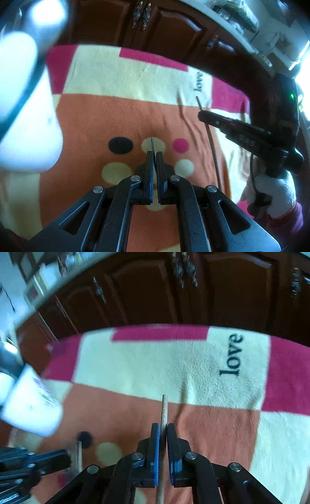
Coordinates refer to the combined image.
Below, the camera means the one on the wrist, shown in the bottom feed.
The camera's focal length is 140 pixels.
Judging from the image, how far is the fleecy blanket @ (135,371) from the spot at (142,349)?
0.034m
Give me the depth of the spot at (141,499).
0.113m
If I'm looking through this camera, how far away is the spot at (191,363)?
0.177m
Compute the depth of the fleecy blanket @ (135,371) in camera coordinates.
0.214m
